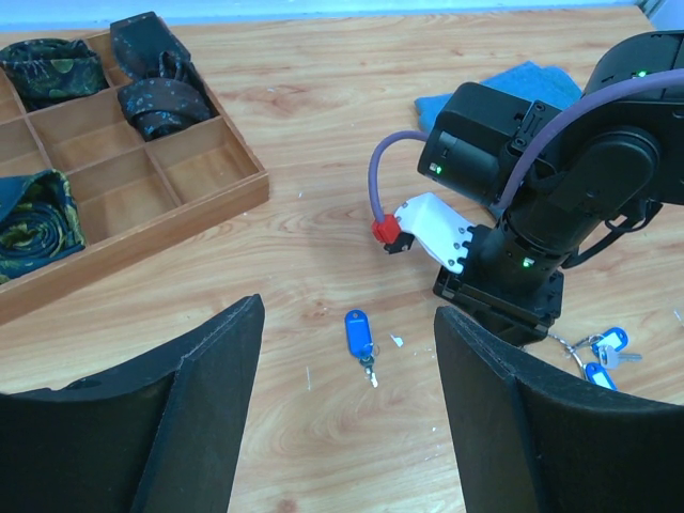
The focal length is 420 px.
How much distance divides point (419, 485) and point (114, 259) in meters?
0.340

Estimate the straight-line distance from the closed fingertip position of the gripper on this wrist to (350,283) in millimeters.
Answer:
281

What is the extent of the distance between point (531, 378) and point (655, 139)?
177mm

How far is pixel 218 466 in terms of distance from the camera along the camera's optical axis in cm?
10.3

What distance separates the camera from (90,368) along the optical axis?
360 millimetres

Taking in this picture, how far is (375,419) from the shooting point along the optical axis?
0.377 meters

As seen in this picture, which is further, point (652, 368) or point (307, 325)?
point (652, 368)

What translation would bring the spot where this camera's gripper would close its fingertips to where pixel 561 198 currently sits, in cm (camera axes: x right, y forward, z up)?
(12.2, 8.7, 5.4)

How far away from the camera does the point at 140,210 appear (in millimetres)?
427

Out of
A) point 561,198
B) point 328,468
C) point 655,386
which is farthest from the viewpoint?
point 655,386

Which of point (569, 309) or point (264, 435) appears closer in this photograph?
point (264, 435)

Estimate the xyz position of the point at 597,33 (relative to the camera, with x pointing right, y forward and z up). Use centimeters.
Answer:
(41.5, 68.6, 37.7)

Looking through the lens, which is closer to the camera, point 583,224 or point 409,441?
point 583,224

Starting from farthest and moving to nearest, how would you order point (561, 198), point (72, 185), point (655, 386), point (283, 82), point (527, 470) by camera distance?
1. point (283, 82)
2. point (655, 386)
3. point (72, 185)
4. point (561, 198)
5. point (527, 470)

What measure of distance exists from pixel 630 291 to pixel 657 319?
0.133ft

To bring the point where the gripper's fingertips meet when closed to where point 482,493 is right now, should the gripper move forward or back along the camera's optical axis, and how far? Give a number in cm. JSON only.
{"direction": "back", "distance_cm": 5.6}

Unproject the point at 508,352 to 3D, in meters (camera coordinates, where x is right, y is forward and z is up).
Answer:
(0.038, 0.098, -0.022)

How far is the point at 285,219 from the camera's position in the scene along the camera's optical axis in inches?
17.78

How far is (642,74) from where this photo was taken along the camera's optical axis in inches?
7.88

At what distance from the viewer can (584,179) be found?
0.718ft

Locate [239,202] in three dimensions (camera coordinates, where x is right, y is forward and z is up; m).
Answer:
(-0.112, 0.429, 0.059)

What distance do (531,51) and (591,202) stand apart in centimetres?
52.6

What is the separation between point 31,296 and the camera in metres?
0.355

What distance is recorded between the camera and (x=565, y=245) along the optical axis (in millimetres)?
274

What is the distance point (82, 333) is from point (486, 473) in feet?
1.277

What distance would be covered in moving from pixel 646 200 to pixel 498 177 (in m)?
0.081

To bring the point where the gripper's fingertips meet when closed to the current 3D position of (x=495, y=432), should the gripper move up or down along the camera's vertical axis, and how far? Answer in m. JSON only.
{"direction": "down", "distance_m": 0.017}
